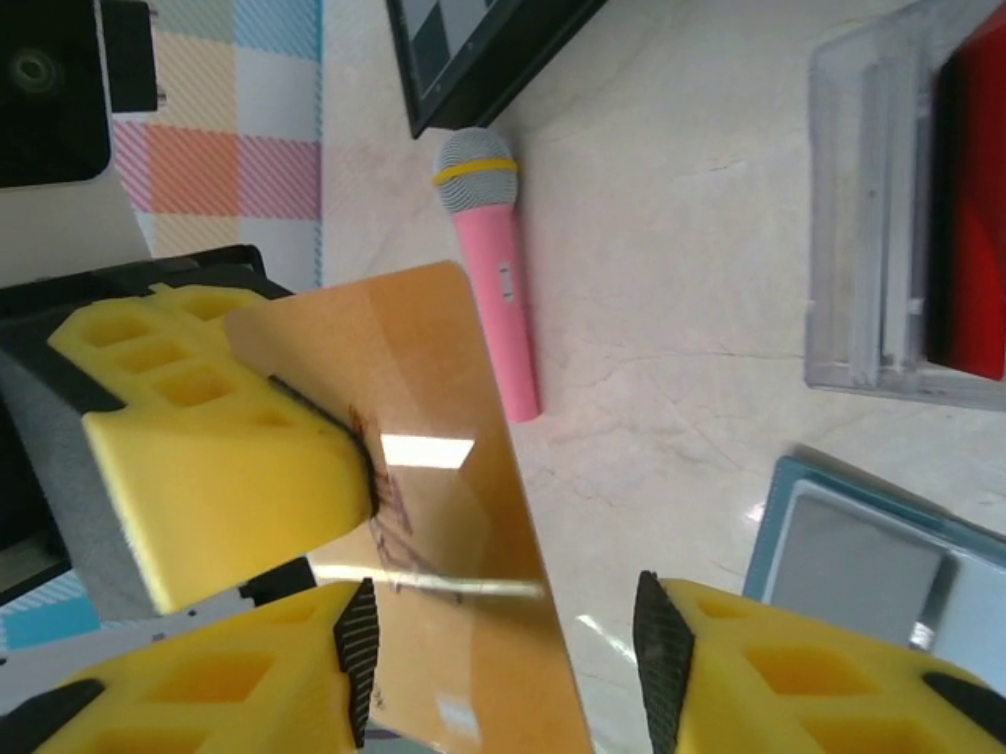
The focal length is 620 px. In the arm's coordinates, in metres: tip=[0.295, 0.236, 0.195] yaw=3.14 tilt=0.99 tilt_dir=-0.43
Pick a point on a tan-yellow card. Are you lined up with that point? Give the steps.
Tan-yellow card: pixel (425, 393)
Going straight down, the gripper lands at: (505, 612)
Offset right in the image ≈ -0.001 m
Offset up in the image ≈ 0.034 m
Image right, in the arm's axes = (cos(yaw), sin(yaw)) = (cos(3.14), sin(3.14)) = (-1.000, 0.002)
Image up, in the arm's axes = (-sin(yaw), cos(yaw)) = (-0.002, -1.000)
Move = offset right × image right + offset up × image up = -0.001 × (-1.000, 0.002) + 0.034 × (-0.002, -1.000) = (0.001, -0.034) m
Target = tip + move = (0.295, 0.236) + (0.001, -0.034) = (0.296, 0.202) m
Length of the move = √(0.001² + (-0.034)²) = 0.034 m
Lined up (within 0.02 m)? 0.034 ≥ 0.02, so no
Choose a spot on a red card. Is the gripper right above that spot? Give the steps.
Red card: pixel (975, 189)
Going straight down, the gripper lands at: (505, 612)
Offset right in the image ≈ 0.013 m
Offset up in the image ≈ 0.073 m
Image right, in the arm's axes = (cos(yaw), sin(yaw)) = (cos(3.14), sin(3.14)) = (-1.000, 0.002)
Image up, in the arm's axes = (-sin(yaw), cos(yaw)) = (-0.002, -1.000)
Move = offset right × image right + offset up × image up = 0.013 × (-1.000, 0.002) + 0.073 × (-0.002, -1.000) = (-0.013, -0.073) m
Target = tip + move = (0.295, 0.236) + (-0.013, -0.073) = (0.282, 0.163) m
Length of the move = √((-0.013)² + (-0.073)²) = 0.074 m
Lined up (within 0.02 m)? 0.074 ≥ 0.02, so no
